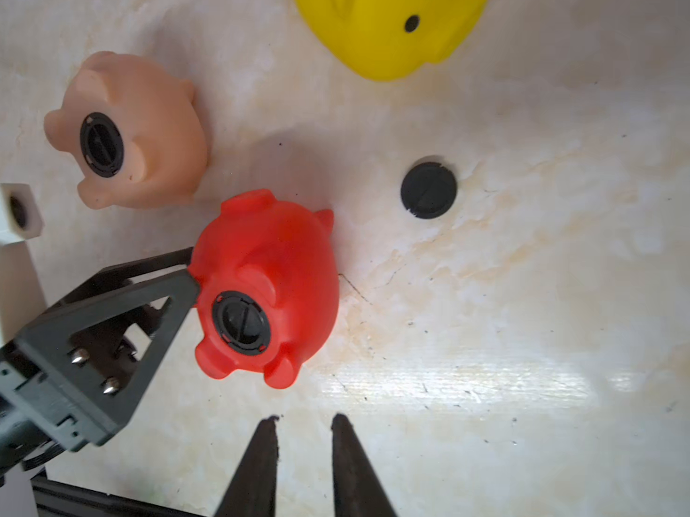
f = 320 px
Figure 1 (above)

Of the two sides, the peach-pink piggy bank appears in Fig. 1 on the left.
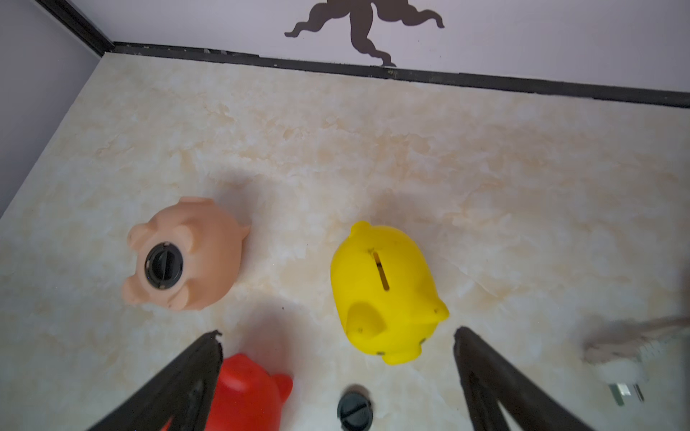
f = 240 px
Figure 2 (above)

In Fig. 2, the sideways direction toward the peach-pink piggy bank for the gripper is left.
